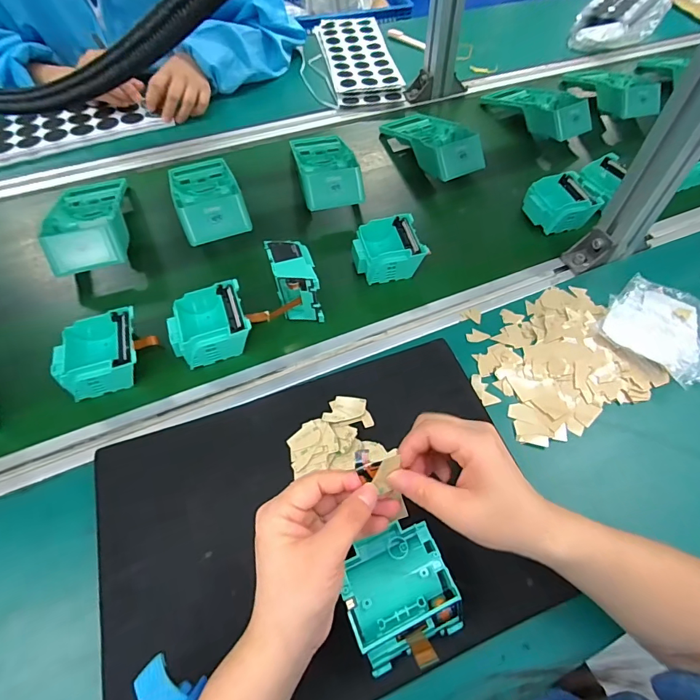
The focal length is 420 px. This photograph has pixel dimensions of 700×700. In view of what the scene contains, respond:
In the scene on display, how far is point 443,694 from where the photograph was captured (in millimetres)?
313

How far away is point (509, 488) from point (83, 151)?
29.70 inches

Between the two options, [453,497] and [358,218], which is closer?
[453,497]

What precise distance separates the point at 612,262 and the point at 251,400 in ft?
1.50

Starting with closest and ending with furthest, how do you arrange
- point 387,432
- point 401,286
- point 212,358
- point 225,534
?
1. point 225,534
2. point 387,432
3. point 212,358
4. point 401,286

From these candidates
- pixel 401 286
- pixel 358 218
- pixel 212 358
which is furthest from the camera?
pixel 358 218

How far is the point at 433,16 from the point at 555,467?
69.0 centimetres

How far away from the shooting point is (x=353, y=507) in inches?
10.31

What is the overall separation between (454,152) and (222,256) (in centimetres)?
34.9

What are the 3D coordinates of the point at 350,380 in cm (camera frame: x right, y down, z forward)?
(0.2, 3.0, 42.1)

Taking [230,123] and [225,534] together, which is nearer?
[225,534]

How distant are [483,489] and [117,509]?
0.967 feet

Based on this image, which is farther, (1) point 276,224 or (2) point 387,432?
(1) point 276,224

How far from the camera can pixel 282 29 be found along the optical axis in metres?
0.75

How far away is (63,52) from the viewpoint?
723 mm

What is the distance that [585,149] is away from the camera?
0.65 meters

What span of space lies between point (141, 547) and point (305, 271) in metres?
0.28

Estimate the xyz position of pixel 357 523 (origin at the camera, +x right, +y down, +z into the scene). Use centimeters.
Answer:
(0.5, 10.3, 25.3)

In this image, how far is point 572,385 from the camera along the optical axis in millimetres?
416

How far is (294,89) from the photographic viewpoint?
0.74m

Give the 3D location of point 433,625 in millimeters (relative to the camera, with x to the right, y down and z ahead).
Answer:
(60, 192, 294)

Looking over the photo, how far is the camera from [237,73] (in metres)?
0.72

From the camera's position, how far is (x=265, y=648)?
241 millimetres
